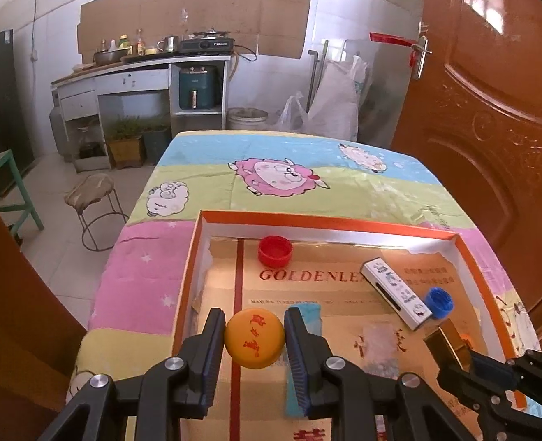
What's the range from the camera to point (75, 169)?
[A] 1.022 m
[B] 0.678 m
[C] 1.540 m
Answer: C
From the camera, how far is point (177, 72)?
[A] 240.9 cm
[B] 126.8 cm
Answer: B
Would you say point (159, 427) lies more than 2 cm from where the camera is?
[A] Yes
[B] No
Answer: A
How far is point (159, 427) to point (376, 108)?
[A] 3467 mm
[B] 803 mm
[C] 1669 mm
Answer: C
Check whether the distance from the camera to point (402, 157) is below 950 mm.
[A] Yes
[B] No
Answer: A
